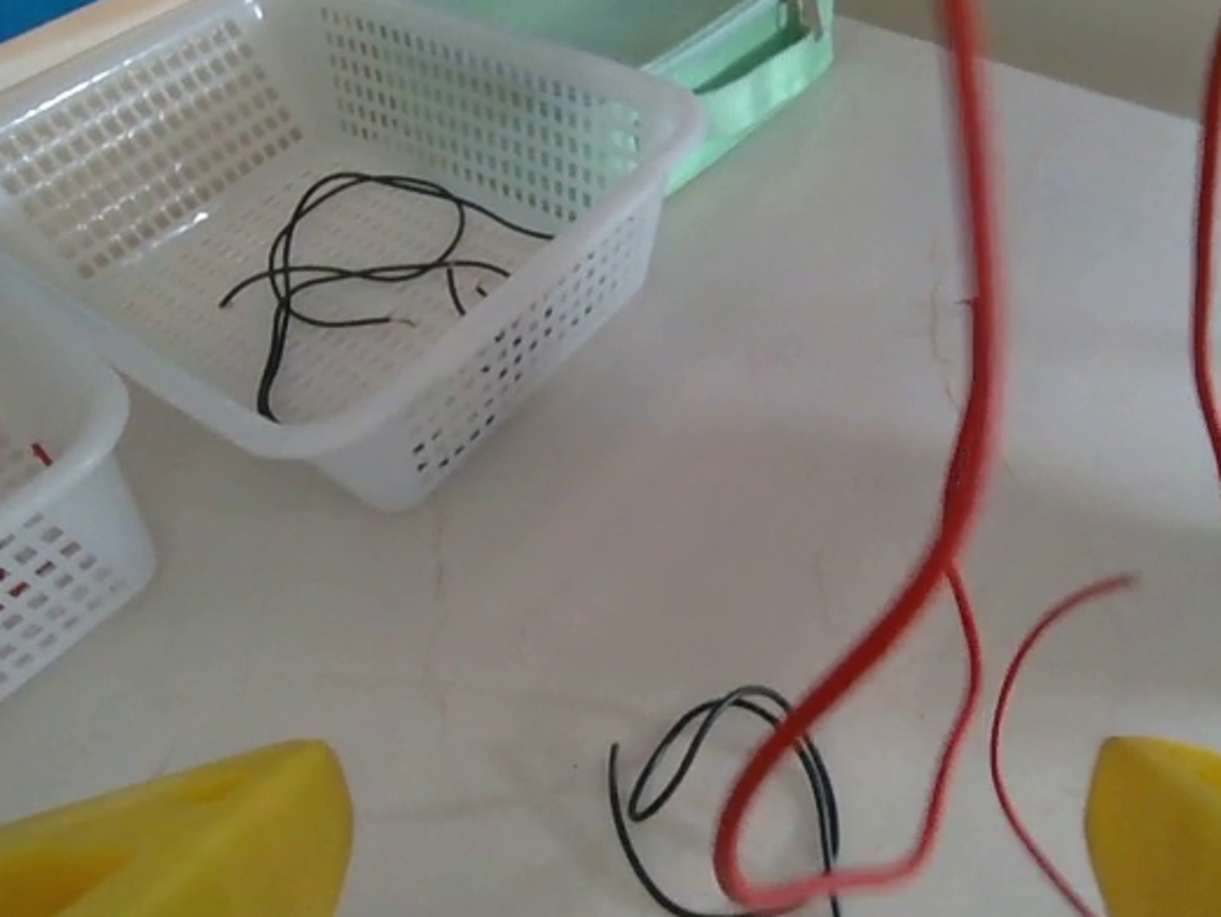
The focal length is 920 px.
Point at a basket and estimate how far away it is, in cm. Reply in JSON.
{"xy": [141, 171], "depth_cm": 53.6}
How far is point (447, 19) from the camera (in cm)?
50.6
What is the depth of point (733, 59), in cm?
53.6
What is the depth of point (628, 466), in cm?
43.6
